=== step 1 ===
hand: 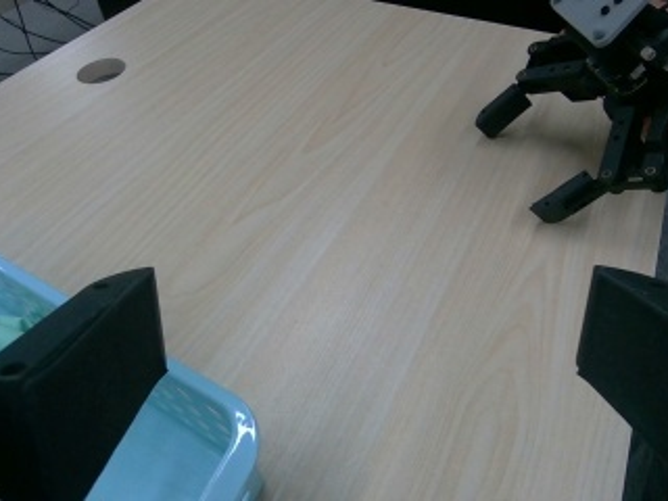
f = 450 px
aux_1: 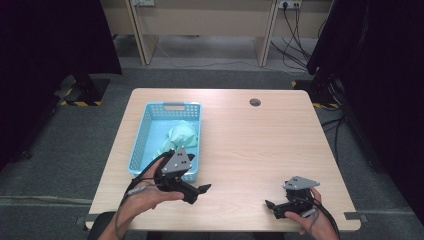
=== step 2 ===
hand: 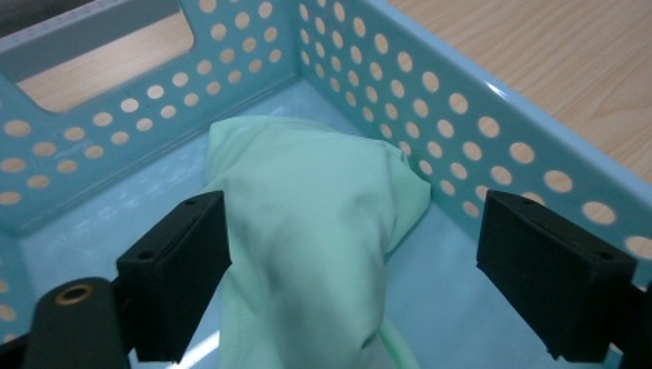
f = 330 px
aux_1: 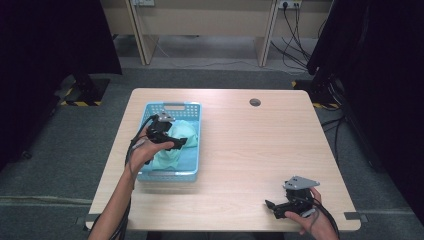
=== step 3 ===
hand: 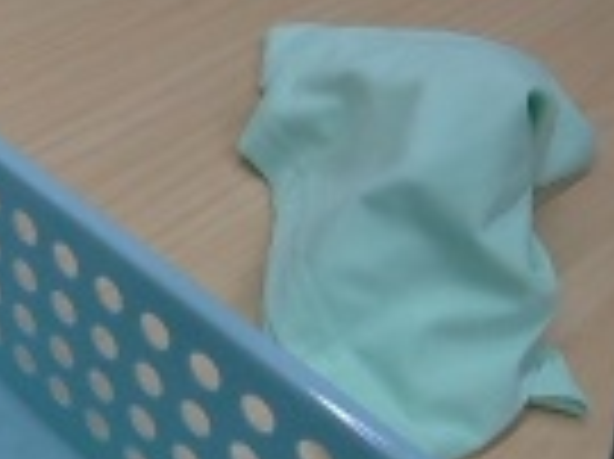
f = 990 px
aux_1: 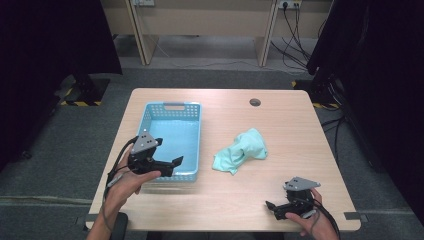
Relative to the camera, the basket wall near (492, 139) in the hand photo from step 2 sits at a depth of 0.127 m.
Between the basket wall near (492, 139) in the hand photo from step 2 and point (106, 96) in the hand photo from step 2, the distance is 0.181 m.
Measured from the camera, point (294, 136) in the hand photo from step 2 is 0.160 m away.
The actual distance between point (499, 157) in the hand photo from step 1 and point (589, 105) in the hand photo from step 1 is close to 0.111 m.
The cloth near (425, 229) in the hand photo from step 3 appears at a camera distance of 0.299 m.
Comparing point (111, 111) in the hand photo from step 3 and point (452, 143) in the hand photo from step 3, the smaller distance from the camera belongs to point (452, 143) in the hand photo from step 3.
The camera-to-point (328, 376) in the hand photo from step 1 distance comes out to 0.247 m.
